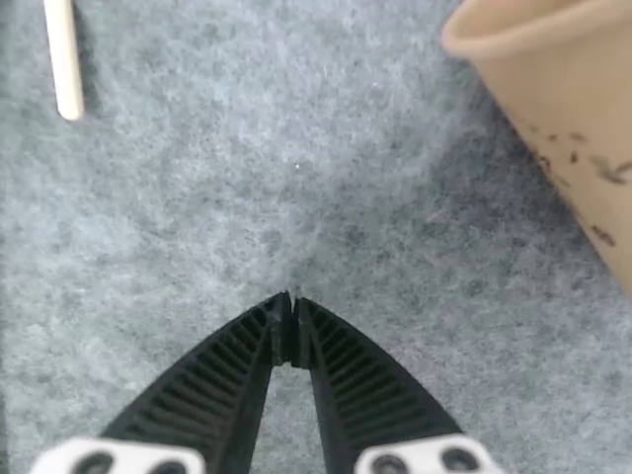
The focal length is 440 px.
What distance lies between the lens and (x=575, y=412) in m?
0.146

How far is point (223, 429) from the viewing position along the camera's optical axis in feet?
0.263

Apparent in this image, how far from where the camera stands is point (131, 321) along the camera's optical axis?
130mm

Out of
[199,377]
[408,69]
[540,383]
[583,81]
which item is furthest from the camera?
[540,383]

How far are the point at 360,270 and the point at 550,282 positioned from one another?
5.6 cm

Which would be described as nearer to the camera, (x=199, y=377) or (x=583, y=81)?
(x=583, y=81)

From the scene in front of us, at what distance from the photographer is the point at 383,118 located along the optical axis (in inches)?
4.60

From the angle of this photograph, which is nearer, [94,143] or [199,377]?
[199,377]

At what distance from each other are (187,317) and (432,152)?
0.274ft

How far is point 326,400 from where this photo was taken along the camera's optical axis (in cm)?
8.9

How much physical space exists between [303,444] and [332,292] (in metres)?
0.052

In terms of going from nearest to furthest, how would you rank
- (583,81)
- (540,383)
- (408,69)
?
(583,81) → (408,69) → (540,383)

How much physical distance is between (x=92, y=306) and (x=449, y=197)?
10.6cm

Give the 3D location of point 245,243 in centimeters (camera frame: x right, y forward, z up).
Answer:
(-2.3, 12.4, -0.2)

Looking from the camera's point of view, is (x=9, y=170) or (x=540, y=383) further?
(x=540, y=383)

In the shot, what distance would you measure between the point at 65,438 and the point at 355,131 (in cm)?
13.0

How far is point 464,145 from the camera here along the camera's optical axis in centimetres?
11.9

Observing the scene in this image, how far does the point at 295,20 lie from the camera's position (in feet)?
0.361

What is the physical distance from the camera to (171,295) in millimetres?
128

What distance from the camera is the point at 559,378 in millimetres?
142

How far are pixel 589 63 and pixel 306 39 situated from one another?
0.069m

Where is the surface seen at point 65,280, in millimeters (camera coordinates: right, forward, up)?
(-73, 126, -12)

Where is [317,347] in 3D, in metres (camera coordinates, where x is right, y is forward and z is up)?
(-0.002, 0.104, -0.026)
